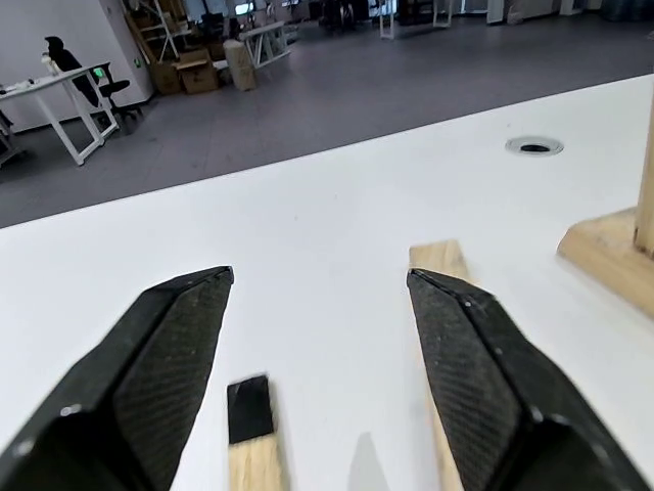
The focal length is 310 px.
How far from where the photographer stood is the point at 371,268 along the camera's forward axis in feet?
0.808

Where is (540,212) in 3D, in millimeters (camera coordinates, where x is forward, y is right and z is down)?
(269, 185, -43)

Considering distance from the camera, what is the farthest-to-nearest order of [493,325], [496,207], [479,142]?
[479,142]
[496,207]
[493,325]

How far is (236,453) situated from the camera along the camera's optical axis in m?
0.149

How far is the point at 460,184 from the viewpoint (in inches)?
12.64

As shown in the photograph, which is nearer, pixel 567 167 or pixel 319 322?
pixel 319 322

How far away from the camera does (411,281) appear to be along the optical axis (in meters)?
0.094

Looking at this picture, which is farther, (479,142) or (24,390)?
(479,142)

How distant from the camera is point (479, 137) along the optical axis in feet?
1.298

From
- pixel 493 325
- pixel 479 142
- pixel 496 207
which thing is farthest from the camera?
pixel 479 142

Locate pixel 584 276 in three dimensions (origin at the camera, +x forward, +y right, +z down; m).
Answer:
(0.211, 0.175, 0.010)

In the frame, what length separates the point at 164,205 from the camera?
384 millimetres

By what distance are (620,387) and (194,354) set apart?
0.203 metres

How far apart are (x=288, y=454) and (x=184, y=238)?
0.797 feet

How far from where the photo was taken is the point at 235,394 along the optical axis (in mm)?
171

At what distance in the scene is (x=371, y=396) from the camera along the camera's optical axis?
6.66 inches

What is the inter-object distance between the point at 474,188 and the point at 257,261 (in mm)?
227

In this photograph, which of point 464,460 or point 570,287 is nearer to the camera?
point 464,460

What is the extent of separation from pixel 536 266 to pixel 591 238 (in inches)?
1.39

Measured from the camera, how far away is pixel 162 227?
13.64 inches

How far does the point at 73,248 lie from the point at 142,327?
14.66 inches

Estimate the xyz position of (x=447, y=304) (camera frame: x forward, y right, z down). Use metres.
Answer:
(0.072, 0.028, 0.010)

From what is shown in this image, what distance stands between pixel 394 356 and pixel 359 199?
19.1 centimetres
